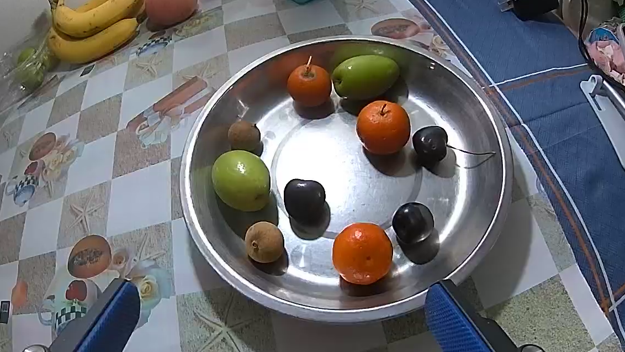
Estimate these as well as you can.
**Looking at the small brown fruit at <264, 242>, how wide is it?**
Just about 0.9in.

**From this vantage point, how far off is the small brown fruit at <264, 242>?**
The small brown fruit at <264, 242> sits about 8.3in away.

